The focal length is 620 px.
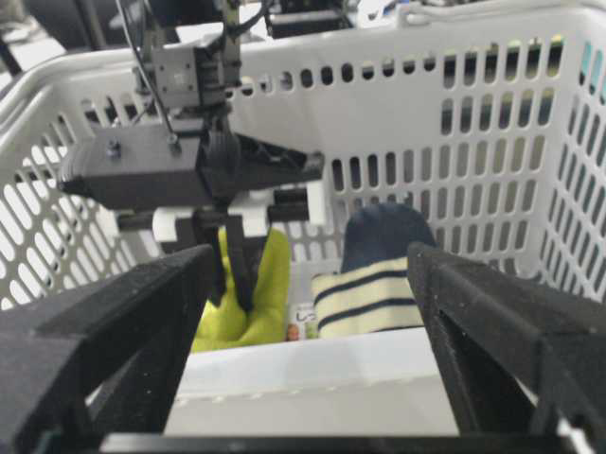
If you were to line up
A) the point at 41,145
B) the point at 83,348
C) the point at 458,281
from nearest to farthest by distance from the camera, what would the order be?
1. the point at 83,348
2. the point at 458,281
3. the point at 41,145

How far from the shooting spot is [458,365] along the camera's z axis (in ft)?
0.423

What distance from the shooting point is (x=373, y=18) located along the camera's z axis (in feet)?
2.939

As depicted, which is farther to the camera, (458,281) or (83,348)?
(458,281)

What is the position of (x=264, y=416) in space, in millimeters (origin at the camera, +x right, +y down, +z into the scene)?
(-14, 76, 258)

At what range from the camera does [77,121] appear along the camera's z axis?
452 millimetres

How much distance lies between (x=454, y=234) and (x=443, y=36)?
180 millimetres

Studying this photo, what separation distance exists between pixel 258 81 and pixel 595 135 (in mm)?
239

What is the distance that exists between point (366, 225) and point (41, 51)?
4.378ft

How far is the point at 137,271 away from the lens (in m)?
0.125

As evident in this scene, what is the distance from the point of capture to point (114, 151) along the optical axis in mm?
311

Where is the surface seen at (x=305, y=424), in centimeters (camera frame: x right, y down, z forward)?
(0.3, 8.1, 26.3)

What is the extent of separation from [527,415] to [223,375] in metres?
0.126

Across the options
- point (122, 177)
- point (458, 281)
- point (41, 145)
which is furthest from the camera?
point (41, 145)

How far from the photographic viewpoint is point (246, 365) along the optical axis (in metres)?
0.220

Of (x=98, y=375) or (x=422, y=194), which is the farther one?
(x=422, y=194)

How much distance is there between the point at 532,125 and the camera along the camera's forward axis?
1.512 ft

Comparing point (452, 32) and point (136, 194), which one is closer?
point (136, 194)

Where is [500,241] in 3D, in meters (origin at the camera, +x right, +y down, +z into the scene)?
(0.176, 0.005, 0.538)

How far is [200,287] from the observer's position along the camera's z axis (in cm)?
14.9

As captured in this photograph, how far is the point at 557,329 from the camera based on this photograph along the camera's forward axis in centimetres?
8.9

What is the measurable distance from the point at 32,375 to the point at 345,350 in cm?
15.1

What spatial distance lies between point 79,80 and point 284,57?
0.147m
